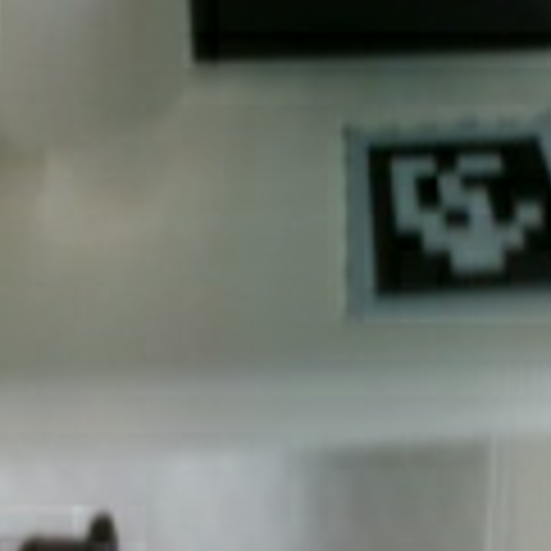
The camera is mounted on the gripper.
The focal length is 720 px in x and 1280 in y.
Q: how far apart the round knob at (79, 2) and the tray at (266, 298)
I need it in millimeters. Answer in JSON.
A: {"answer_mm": 20}
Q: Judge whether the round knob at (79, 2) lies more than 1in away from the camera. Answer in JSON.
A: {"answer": true}
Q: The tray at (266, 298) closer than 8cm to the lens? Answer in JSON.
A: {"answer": true}
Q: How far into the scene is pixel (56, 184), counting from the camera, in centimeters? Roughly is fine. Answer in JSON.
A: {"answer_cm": 7}
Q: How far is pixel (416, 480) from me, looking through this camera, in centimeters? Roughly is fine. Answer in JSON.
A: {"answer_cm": 11}
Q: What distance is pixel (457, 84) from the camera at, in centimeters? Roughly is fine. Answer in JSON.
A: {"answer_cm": 8}
